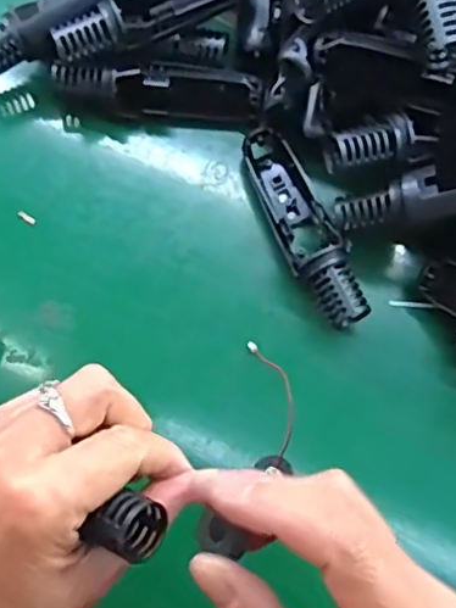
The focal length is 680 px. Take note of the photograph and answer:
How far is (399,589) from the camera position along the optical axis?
0.207 meters

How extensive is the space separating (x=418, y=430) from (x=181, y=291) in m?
0.152

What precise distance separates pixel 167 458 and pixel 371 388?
15.8cm

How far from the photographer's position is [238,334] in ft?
1.248

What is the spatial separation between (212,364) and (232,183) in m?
0.110

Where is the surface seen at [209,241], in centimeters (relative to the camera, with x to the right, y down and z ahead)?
(-1.1, -3.5, 39.6)

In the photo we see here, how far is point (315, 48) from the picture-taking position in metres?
0.355

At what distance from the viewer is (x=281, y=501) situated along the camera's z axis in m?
0.217

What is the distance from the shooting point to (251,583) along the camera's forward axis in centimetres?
22.2

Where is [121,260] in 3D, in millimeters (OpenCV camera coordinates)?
(-61, -25, 390)

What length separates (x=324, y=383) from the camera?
37.9 centimetres

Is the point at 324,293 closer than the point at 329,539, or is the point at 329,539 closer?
the point at 329,539

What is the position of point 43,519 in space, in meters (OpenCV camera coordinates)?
(-0.062, 0.072, 0.220)

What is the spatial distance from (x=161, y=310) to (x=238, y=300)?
4.4 centimetres

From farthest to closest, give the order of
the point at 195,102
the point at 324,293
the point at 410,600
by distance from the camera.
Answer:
the point at 195,102, the point at 324,293, the point at 410,600

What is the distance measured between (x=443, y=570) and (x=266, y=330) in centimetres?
15.6

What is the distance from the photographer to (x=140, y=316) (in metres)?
0.382

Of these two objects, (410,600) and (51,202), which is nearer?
(410,600)

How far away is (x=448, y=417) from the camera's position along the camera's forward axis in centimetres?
37.7

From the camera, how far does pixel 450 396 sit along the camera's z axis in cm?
38.2

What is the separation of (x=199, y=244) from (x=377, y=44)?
5.41 inches

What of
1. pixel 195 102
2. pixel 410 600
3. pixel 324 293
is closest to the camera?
pixel 410 600
